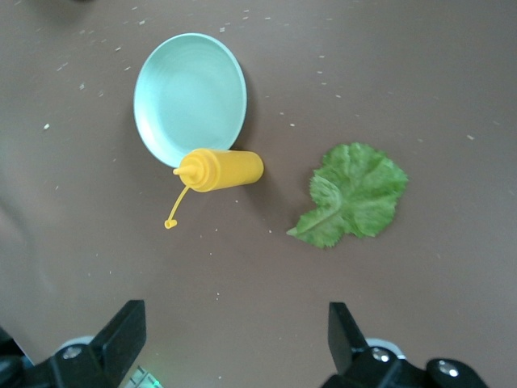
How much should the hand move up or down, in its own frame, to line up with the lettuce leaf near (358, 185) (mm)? up 45
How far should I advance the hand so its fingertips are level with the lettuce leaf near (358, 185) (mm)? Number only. 242
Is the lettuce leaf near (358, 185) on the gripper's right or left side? right
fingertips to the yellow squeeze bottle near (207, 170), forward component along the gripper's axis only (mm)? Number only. 166
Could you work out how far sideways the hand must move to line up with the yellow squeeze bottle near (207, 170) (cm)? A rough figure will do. left 4
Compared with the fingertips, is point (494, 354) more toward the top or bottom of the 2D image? bottom
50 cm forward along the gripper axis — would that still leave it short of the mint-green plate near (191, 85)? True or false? false
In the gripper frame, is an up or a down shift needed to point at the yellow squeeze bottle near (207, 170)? up
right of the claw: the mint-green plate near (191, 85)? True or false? false
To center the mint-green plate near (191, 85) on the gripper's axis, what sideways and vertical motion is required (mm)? left 94; up 192
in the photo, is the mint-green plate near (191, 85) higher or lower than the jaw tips higher
